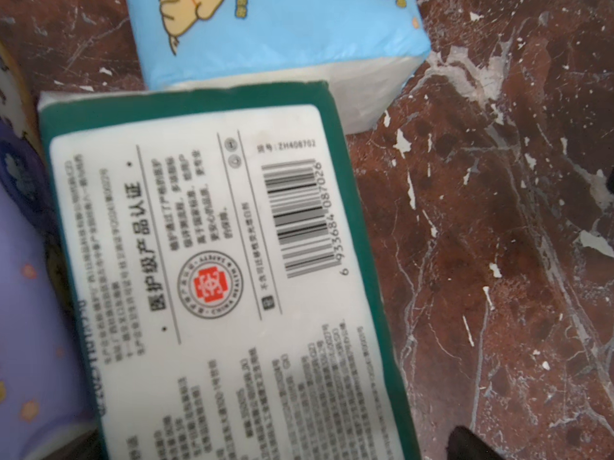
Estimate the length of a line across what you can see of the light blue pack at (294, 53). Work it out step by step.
Physical size ≈ 9.9 cm
Edges: (138, 53), (428, 53)
Apparent size = 428 - 138 = 290 px
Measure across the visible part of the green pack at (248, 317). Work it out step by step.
Physical size ≈ 8.1 cm
Edges: (85, 351), (378, 291)
Apparent size = √((378 - 85)² + (351 - 291)²) = 299 px
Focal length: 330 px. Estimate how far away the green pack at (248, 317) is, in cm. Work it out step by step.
Depth = focal length × physical size / apparent size = 330 × 8.1 / 299 = 8.9 cm
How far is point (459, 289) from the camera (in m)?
0.171
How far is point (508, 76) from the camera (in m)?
0.193
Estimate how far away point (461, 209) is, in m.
0.177
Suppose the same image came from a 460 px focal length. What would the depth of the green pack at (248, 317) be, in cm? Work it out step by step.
Depth = focal length × physical size / apparent size = 460 × 8.1 / 299 = 12.5 cm
